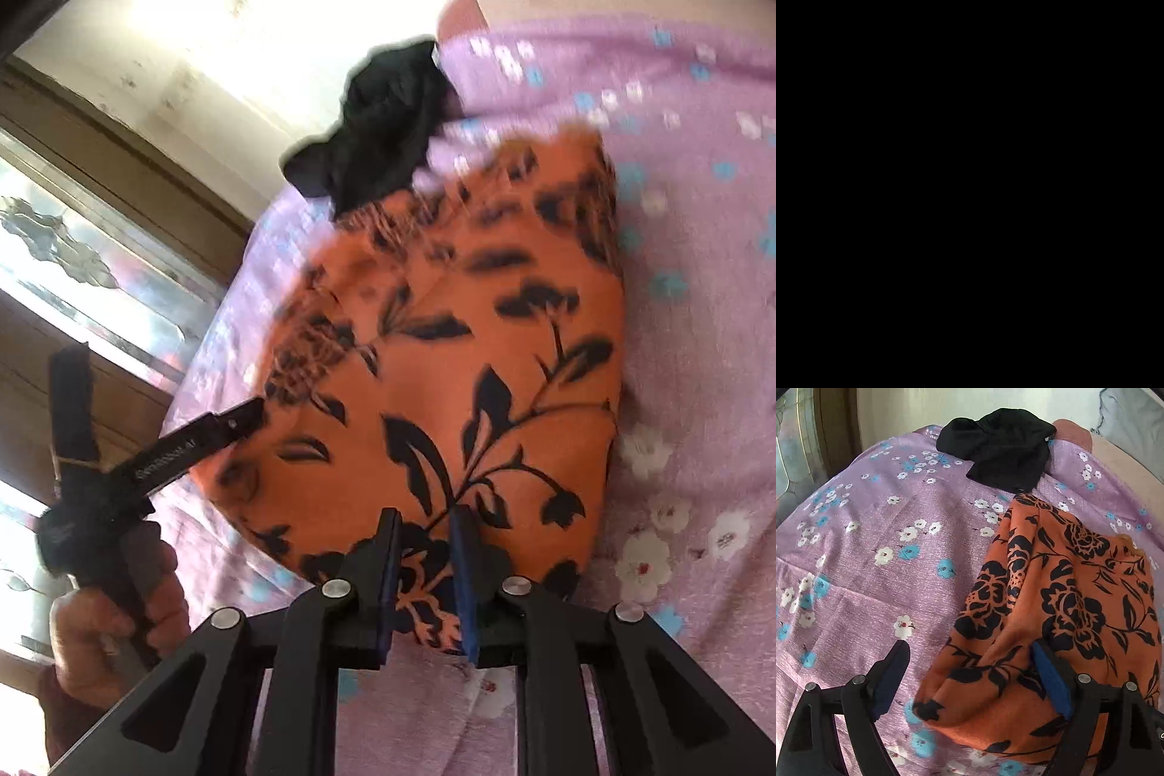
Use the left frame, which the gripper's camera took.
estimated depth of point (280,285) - 47 centimeters.
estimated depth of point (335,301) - 23 centimeters.
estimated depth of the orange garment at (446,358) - 15 centimeters.
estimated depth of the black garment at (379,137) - 40 centimeters.
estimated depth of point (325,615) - 7 centimeters.
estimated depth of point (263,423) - 20 centimeters.
